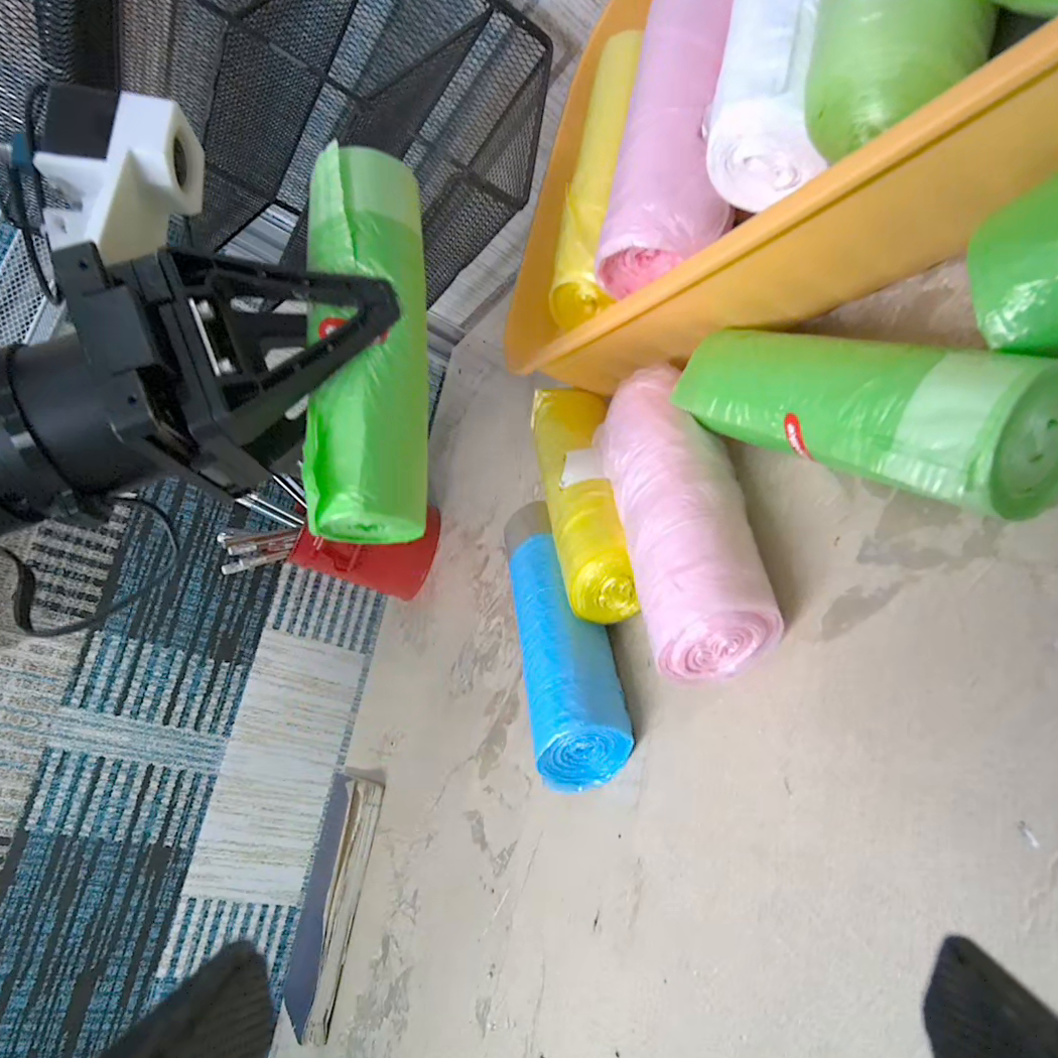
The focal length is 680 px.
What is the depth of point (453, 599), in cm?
57.4
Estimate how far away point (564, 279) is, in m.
0.309
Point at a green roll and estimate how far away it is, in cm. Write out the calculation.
Position in the image: (365, 450)
Edge pixels: (363, 544), (373, 149)
Span in pixels = √((373 - 363)² + (544 - 149)²) = 395 px
Actual span ≈ 15.2 cm
Depth = focal length × actual span / span in pixels = 680 × 15.2 / 395 = 26.2 cm
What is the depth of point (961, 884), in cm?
18.9
